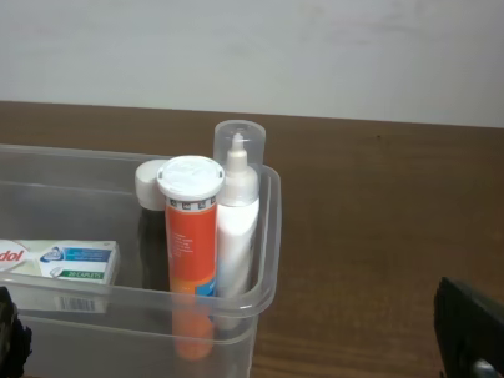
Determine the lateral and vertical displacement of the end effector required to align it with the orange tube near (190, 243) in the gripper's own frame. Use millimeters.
It's 10 mm left and 57 mm down.
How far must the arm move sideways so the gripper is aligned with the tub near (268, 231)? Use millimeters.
My estimate is 34 mm right.
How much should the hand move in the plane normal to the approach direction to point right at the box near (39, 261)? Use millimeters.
Move the gripper 128 mm left and 122 mm down.
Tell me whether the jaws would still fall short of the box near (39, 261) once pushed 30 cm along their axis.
no
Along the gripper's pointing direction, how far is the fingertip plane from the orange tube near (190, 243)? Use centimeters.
10.4 cm or so.
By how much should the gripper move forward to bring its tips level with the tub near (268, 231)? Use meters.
I'd say 0.125 m.
